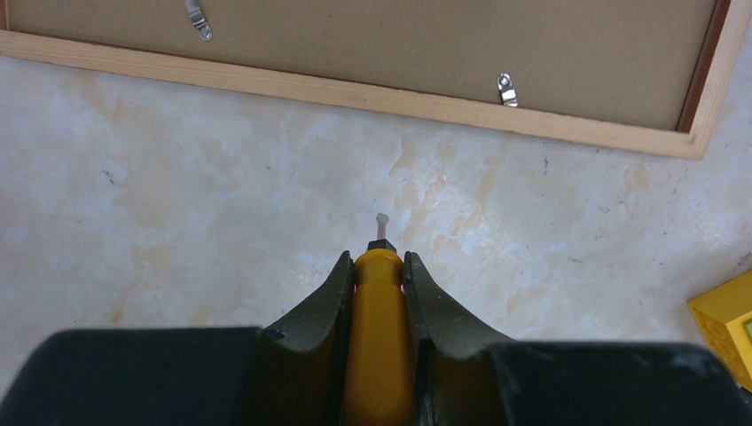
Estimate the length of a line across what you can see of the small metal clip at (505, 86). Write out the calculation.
Physical size ≈ 2.0 cm
Edges: (503, 73), (510, 105)
Size in pixels = √((510 − 503)² + (105 − 73)²) = 33 px
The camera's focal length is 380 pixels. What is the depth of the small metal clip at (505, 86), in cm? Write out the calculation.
Distance from the camera = focal length × physical size ÷ size in pixels = 380 × 2.0 ÷ 33 = 23.0 cm
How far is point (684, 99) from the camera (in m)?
0.234
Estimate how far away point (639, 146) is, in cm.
24.0
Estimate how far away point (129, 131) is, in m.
0.245
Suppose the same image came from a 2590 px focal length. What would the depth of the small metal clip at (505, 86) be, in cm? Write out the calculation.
Distance from the camera = focal length × physical size ÷ size in pixels = 2590 × 2.0 ÷ 33 = 157.0 cm
